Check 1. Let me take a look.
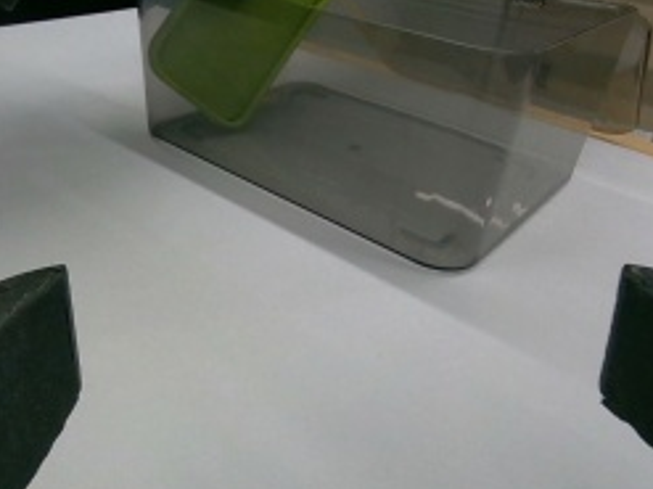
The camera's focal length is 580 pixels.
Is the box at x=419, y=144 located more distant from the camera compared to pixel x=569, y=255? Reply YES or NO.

NO

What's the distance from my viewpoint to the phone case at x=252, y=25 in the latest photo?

268 millimetres

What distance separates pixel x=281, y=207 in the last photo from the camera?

299 millimetres

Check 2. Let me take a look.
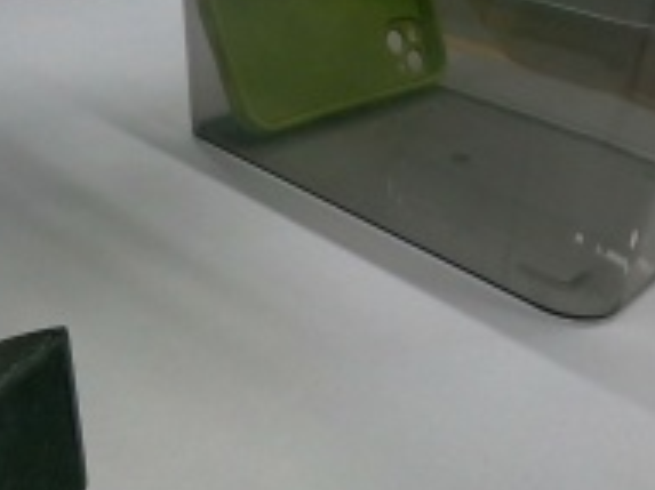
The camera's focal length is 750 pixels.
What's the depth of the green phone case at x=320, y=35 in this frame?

286 millimetres

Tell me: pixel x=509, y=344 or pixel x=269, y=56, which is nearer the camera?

pixel x=509, y=344

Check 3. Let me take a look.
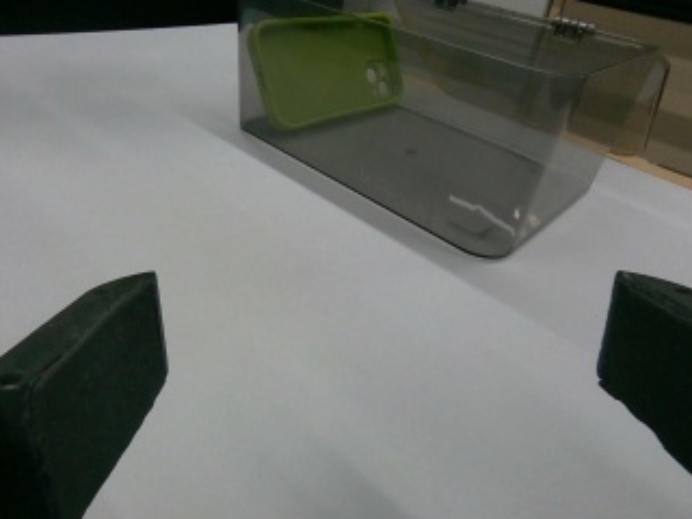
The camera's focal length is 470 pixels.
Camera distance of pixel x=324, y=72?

274 millimetres

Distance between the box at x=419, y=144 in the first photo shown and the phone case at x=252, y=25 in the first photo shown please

100 millimetres

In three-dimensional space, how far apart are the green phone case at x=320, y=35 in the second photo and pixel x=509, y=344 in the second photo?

134 millimetres

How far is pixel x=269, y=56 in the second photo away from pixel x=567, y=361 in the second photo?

170 millimetres

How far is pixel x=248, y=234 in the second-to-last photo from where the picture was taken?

293 millimetres

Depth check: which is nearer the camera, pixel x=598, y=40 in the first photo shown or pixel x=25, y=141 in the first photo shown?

pixel x=598, y=40 in the first photo shown

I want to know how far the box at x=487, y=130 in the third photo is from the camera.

221 millimetres

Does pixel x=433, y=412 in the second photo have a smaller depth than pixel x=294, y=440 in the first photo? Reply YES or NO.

NO

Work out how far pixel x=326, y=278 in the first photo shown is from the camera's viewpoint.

252 millimetres

